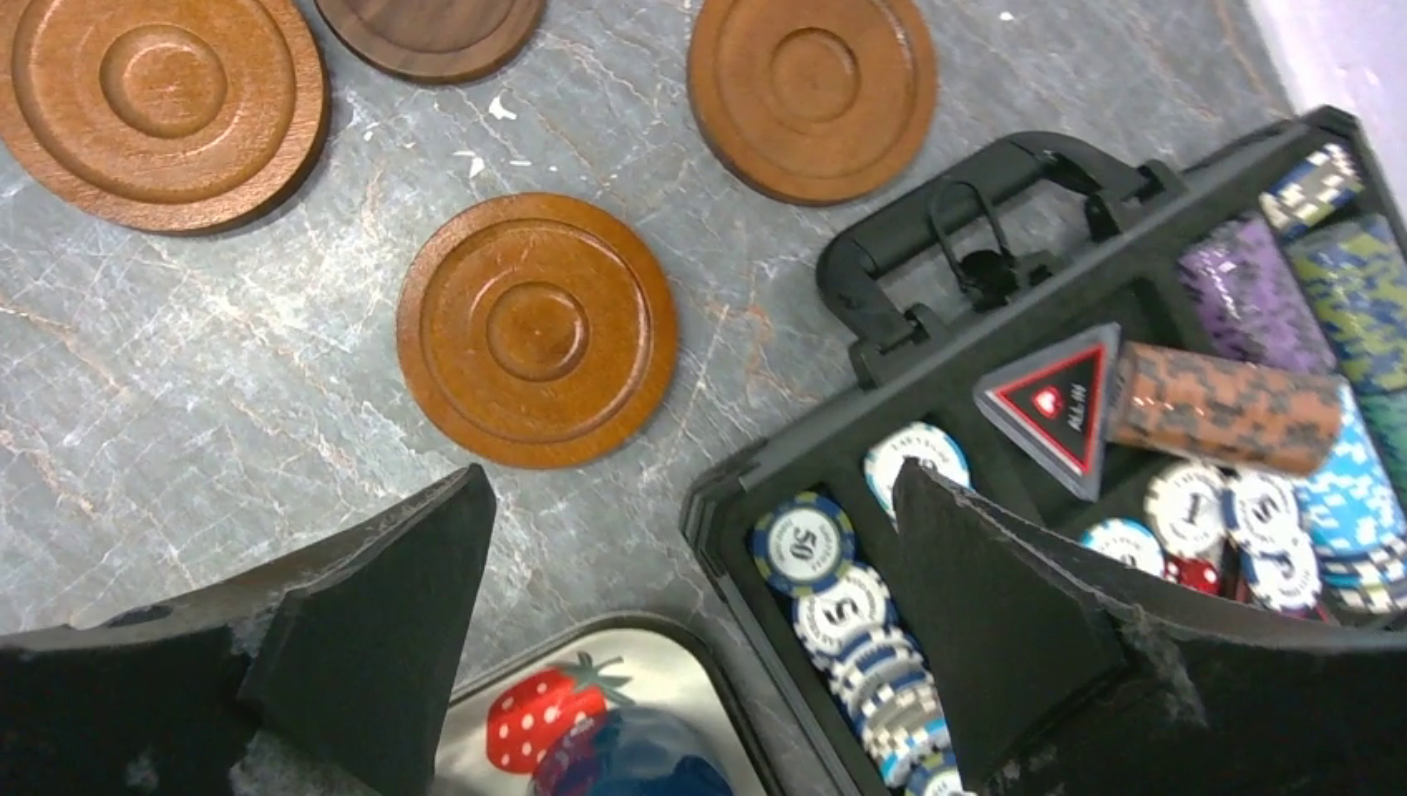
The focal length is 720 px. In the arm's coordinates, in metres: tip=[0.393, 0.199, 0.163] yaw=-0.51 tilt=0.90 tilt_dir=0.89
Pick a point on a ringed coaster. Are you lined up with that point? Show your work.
Ringed coaster: pixel (536, 327)
Going straight down, the gripper lands at: (623, 441)
Offset right in the picture ≈ -0.035 m
Offset up in the picture ≈ 0.046 m
Picture right, in the arm's axes = (cos(yaw), sin(yaw)) = (cos(-0.51), sin(-0.51)) = (0.873, -0.488)
Picture up, in the arm's axes = (-sin(yaw), cos(yaw)) = (0.488, 0.873)
Move = offset right × picture right + offset up × picture up = -0.035 × (0.873, -0.488) + 0.046 × (0.488, 0.873) = (-0.008, 0.057) m
New position = tip + move = (0.393, 0.199) + (-0.008, 0.057) = (0.385, 0.256) m
Distance to move = √((-0.008)² + 0.057²) = 0.058 m
Lined up (within 0.02 m)? 0.058 ≥ 0.02, so no
